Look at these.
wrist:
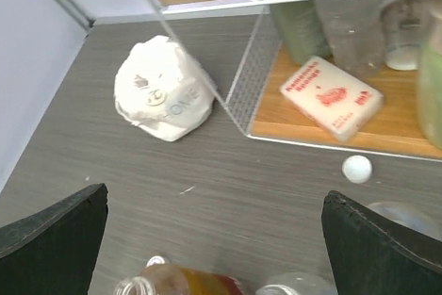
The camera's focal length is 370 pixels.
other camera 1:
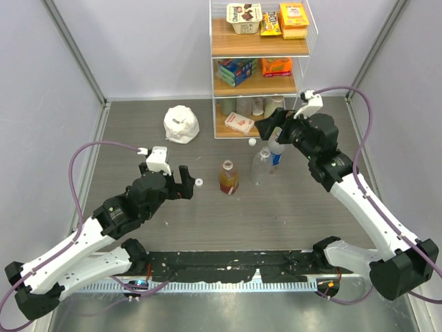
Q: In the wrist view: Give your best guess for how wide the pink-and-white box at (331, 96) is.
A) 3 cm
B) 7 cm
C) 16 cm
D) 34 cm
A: B
